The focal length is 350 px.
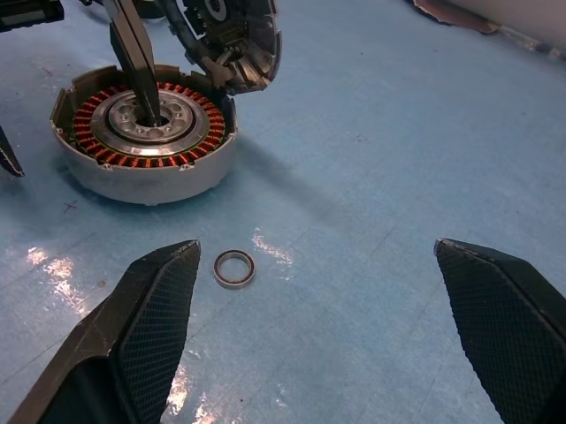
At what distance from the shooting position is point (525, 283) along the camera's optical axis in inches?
2.74

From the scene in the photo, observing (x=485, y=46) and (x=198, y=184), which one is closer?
(x=198, y=184)

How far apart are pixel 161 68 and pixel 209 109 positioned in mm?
43

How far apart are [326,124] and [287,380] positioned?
0.191m

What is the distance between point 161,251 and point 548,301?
84 mm

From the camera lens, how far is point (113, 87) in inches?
8.37

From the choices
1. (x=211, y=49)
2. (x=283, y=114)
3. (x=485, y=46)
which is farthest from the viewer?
(x=485, y=46)

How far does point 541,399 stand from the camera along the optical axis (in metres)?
0.062

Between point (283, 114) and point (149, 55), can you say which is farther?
point (283, 114)

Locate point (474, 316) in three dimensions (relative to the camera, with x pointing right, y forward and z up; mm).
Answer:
(47, 83, -25)

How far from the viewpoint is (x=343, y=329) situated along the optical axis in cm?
17.1

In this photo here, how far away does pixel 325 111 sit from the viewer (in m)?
0.286

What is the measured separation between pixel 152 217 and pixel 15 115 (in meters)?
0.124

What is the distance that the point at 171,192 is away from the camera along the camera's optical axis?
0.593ft

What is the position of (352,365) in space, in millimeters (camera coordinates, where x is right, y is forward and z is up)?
(34, 160, -71)

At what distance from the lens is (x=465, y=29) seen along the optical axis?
1.501 ft

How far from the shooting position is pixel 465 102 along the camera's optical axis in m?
0.336

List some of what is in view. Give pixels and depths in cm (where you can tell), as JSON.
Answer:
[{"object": "small ring", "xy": [233, 268]}, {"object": "lid", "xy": [239, 39], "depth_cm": 18.5}]
